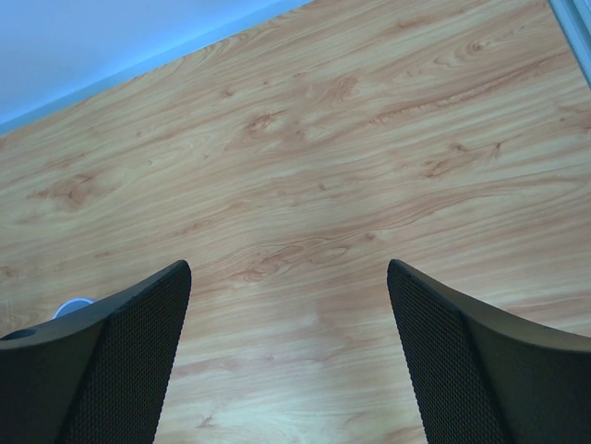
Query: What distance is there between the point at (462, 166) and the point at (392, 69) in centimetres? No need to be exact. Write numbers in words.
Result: Fifteen centimetres
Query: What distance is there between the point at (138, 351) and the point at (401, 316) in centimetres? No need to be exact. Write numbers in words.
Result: Nine centimetres
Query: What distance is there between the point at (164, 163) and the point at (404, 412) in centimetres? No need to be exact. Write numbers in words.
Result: Forty-three centimetres
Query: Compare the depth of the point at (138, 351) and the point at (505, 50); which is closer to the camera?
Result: The point at (138, 351)
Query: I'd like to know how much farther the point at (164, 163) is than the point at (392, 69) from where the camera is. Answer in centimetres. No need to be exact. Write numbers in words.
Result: Seven centimetres
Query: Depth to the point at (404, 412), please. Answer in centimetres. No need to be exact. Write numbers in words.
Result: Thirty-seven centimetres
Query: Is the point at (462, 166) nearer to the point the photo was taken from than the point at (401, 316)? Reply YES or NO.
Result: NO
